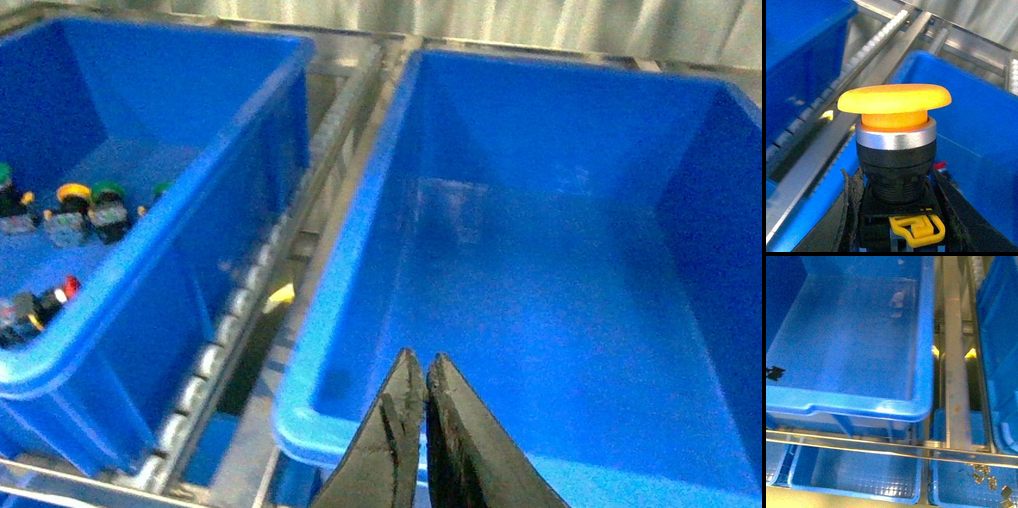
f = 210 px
[request] When you look at this photo, can you tell me which of the two, the yellow button @ (x=895, y=104) or point (x=983, y=175), is positioned farther away from the camera that took it?
[a] the yellow button @ (x=895, y=104)
[b] point (x=983, y=175)
[reply] [b] point (x=983, y=175)
[request] Need to know if point (x=964, y=233) is further from the camera than point (x=840, y=54).
[a] Yes
[b] No
[reply] [b] No
[request] As seen in the photo, which lies farther from the camera: point (x=877, y=77) or point (x=828, y=198)?
[a] point (x=828, y=198)
[b] point (x=877, y=77)
[reply] [b] point (x=877, y=77)
[request] Taking 8 in as the threshold, is point (x=976, y=162) beyond it from the camera?
[a] No
[b] Yes
[reply] [b] Yes
[request] Tell me the distance between the camera and point (x=895, y=190).
[a] 1.5 in
[b] 2.9 in
[c] 0.8 in
[reply] [b] 2.9 in
[request] How far does point (x=983, y=175) sit from the yellow button @ (x=895, y=104)?
[a] 17.8 in
[b] 8.1 in
[reply] [a] 17.8 in
[request] Could you work out the distance between point (x=895, y=190) and point (x=828, y=198)?
[a] 14.5 in
[b] 9.1 in
[c] 23.1 in
[d] 5.7 in
[reply] [d] 5.7 in
